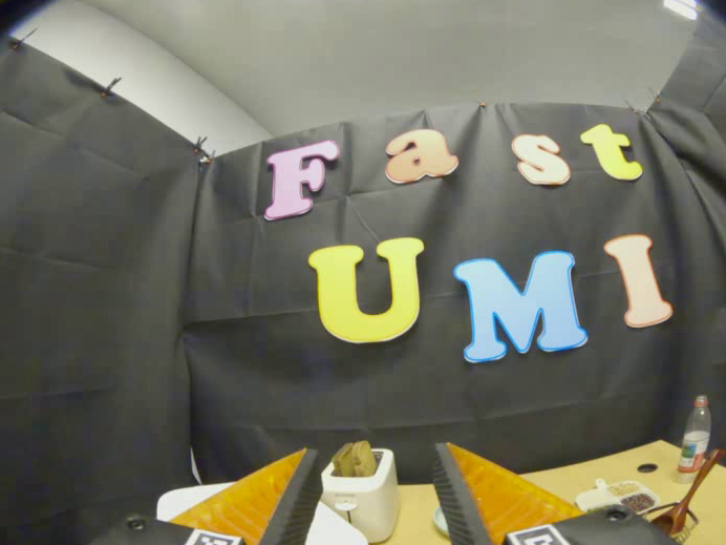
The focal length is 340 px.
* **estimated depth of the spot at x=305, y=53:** 2.27 metres
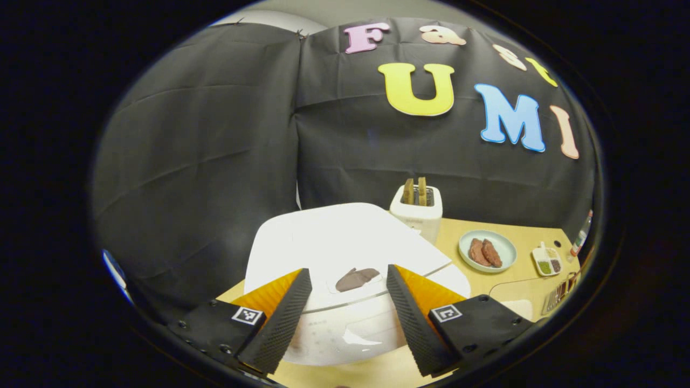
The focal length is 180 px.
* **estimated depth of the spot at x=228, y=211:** 0.69 metres
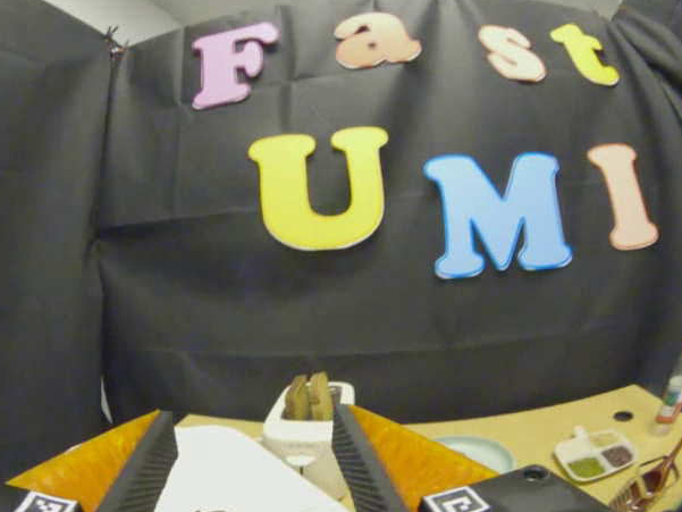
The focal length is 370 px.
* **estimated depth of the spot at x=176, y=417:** 0.88 metres
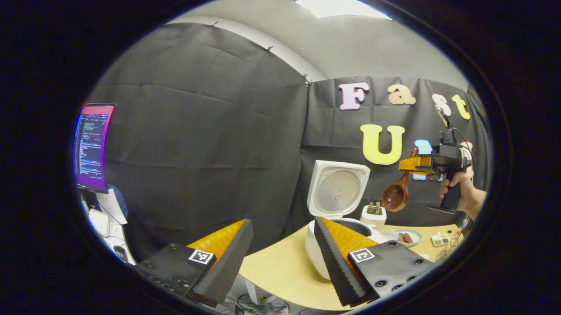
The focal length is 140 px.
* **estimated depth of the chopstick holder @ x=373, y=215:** 0.53 metres
